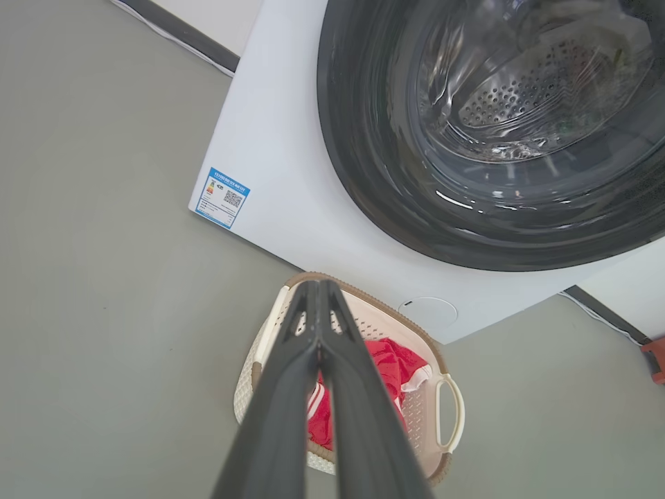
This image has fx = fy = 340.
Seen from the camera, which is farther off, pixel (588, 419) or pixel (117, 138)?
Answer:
Pixel (588, 419).
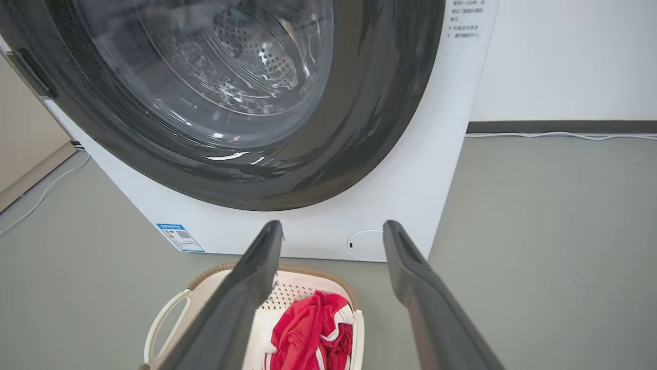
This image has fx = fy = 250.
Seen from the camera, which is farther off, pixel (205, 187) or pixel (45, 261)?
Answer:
Pixel (45, 261).
